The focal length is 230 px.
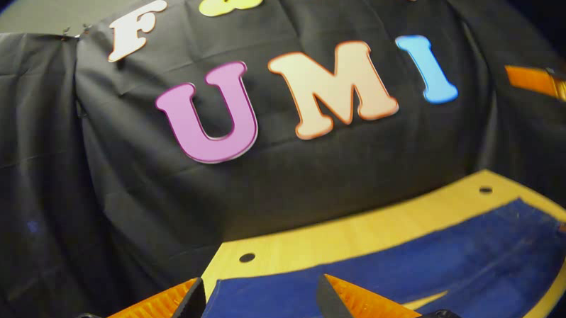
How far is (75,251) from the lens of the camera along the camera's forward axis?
532 millimetres

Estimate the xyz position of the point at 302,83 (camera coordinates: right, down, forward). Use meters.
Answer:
(0.063, -0.262, 0.660)

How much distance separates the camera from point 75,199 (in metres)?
0.613

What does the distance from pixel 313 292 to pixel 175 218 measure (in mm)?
612

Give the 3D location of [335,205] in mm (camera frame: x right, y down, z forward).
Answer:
(185, 181, 762)

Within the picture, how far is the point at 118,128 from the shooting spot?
678 mm

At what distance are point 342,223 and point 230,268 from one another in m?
0.404

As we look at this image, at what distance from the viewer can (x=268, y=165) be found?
723mm

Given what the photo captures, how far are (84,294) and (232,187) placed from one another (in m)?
0.821

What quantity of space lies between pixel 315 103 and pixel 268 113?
148 mm

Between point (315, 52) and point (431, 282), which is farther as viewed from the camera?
point (315, 52)

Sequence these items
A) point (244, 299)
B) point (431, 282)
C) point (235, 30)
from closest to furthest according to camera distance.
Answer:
1. point (431, 282)
2. point (244, 299)
3. point (235, 30)

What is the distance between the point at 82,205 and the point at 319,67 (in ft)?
3.492

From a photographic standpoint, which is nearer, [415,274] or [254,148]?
[415,274]

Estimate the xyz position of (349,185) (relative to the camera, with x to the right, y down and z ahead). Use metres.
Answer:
(0.225, 0.096, 0.739)

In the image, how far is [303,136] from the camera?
0.700 metres

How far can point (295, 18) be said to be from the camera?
62.7 centimetres

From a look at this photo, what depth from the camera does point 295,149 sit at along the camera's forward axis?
0.710m

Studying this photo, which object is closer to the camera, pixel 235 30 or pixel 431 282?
pixel 431 282

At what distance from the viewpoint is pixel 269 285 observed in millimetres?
477

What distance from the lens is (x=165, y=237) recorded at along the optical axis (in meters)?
0.797

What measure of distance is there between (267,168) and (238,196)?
0.492 feet

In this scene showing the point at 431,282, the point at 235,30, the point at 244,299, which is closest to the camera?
the point at 431,282
